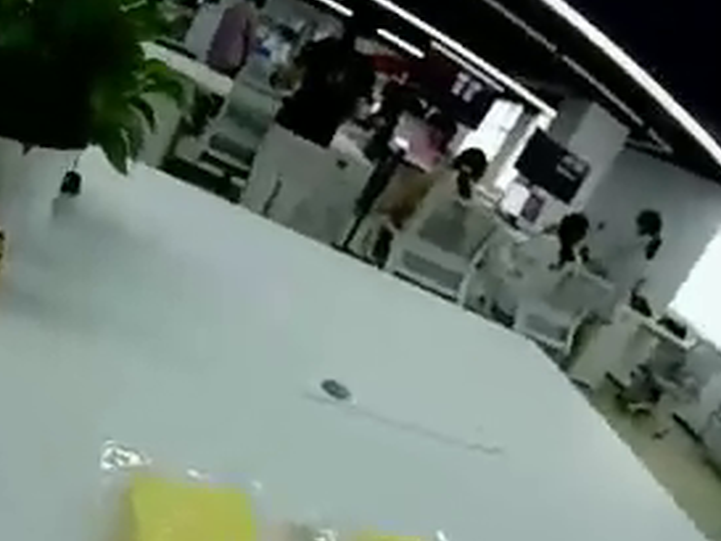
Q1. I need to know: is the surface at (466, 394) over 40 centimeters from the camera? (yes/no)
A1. yes

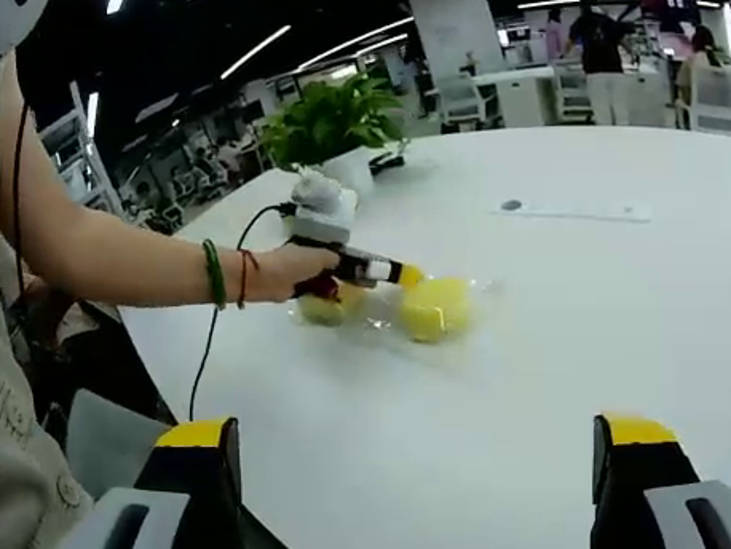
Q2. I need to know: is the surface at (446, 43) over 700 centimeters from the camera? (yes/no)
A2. no

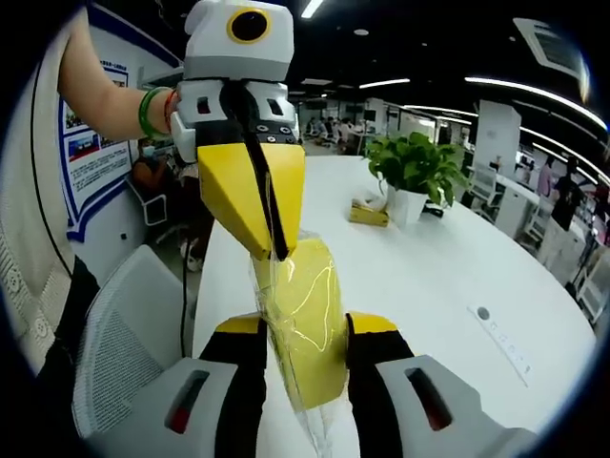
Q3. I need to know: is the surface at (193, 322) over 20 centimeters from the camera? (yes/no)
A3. yes

